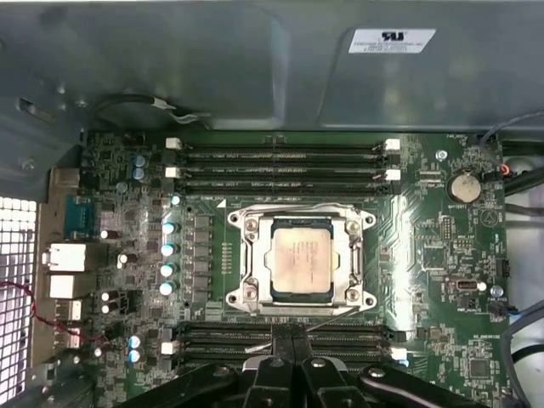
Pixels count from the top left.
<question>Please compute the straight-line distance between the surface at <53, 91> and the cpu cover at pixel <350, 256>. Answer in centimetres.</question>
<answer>19.7</answer>
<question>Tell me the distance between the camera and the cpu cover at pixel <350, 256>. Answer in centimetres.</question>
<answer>22.7</answer>
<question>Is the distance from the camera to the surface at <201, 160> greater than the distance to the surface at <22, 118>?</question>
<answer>yes</answer>
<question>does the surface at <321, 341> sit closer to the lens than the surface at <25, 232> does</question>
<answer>no</answer>
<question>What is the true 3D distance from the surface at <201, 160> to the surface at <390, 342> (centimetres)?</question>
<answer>17.7</answer>
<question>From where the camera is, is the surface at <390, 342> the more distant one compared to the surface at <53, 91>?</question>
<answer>yes</answer>
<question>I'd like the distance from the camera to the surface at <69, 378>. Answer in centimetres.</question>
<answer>22.2</answer>
